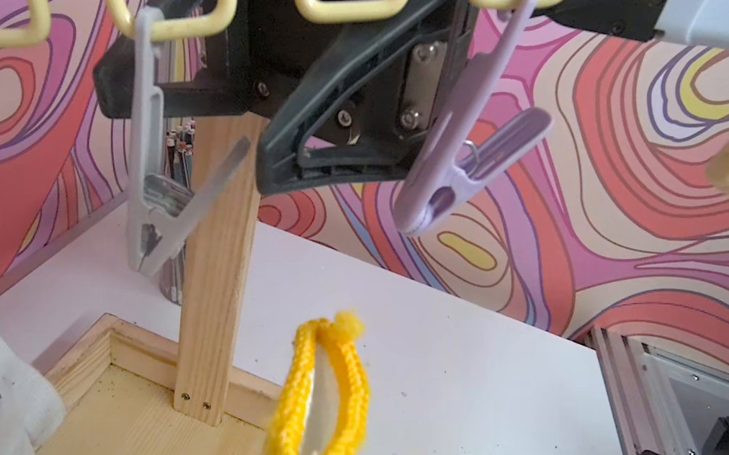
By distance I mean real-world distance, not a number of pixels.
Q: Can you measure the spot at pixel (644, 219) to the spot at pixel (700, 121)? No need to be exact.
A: 5 in.
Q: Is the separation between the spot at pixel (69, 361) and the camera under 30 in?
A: Yes.
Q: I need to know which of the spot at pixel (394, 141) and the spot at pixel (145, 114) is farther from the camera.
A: The spot at pixel (394, 141).
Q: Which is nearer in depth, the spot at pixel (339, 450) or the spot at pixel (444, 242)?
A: The spot at pixel (339, 450).
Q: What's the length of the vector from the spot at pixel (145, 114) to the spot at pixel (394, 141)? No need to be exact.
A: 3 in.
